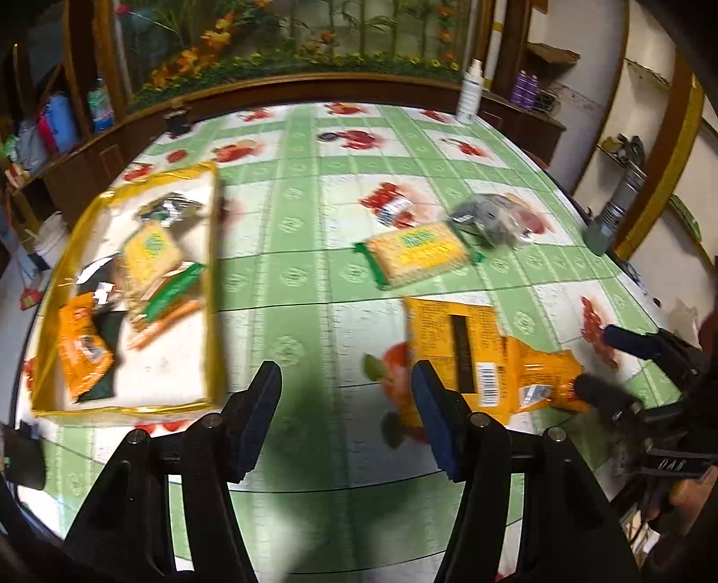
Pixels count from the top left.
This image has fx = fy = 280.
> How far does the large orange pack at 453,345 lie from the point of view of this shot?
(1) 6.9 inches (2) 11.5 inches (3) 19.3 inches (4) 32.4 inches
(1)
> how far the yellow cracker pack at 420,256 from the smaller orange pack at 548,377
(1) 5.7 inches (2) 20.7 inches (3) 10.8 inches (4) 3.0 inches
(1)
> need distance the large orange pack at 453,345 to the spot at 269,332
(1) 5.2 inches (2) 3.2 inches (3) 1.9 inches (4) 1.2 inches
(1)
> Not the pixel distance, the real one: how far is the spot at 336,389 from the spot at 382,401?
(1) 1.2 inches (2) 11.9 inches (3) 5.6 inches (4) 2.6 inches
(1)
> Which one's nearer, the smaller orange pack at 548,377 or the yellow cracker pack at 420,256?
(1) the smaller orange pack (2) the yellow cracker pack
(1)
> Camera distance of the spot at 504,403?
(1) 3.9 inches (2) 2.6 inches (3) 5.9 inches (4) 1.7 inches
(3)
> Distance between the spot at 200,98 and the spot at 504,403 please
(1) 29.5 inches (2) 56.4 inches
(2)
